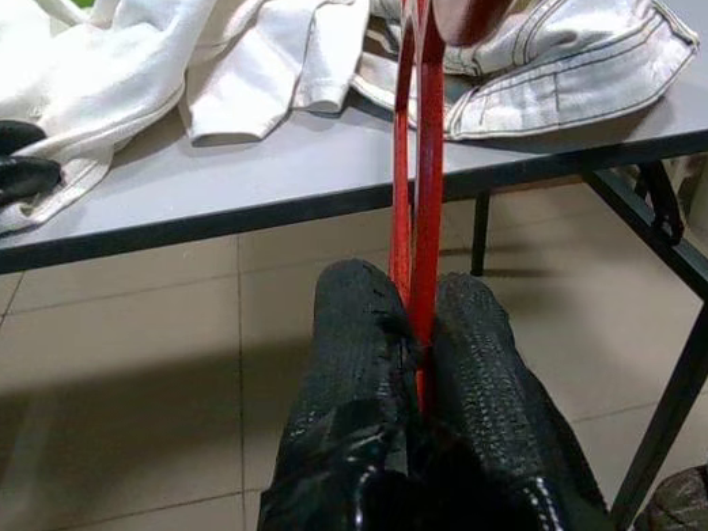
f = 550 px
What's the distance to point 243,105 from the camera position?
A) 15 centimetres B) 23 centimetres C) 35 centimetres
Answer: C)
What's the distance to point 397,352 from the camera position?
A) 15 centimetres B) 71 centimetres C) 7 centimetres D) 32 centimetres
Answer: C)
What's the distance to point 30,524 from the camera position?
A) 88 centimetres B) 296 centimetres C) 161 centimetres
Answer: A)
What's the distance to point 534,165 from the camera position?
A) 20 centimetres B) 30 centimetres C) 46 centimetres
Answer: B)
